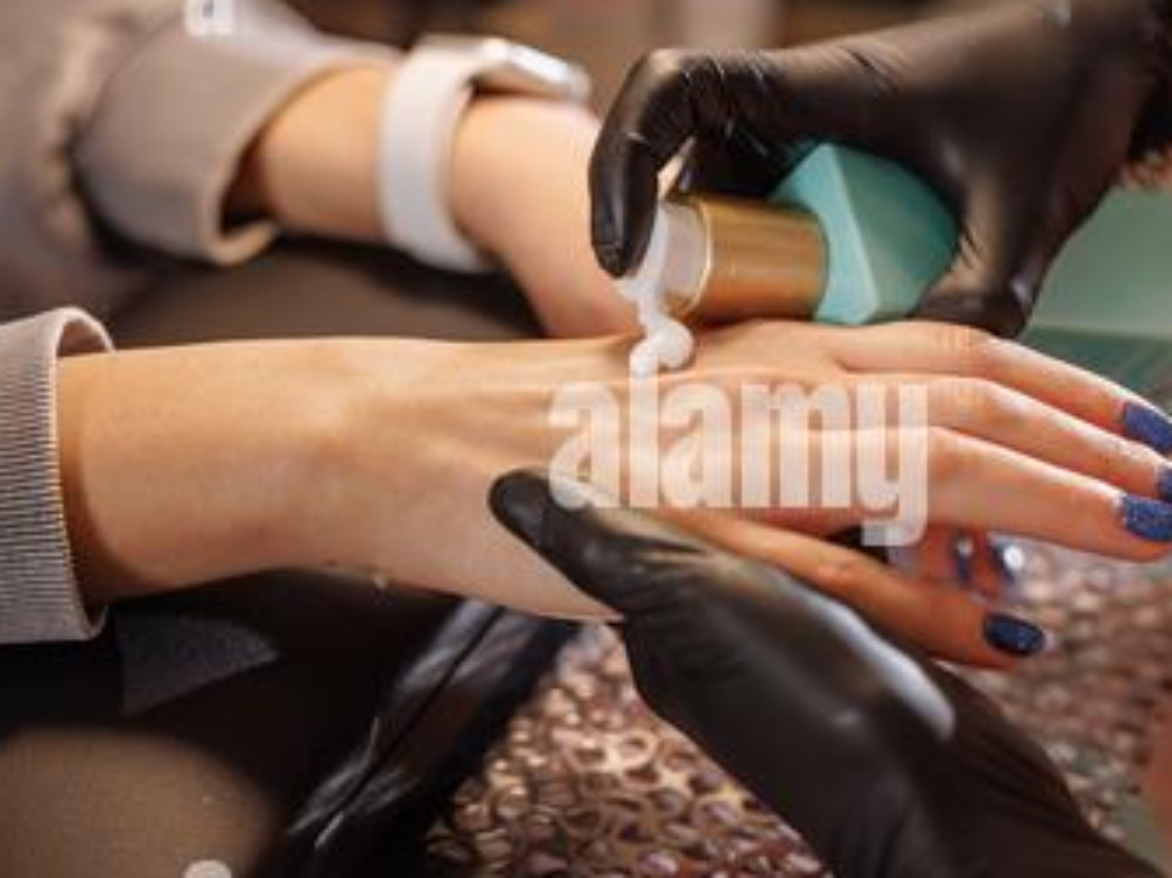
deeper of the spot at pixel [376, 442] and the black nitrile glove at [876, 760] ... the spot at pixel [376, 442]
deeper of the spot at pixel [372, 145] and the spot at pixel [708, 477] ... the spot at pixel [372, 145]
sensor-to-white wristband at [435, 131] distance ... 29.7 inches
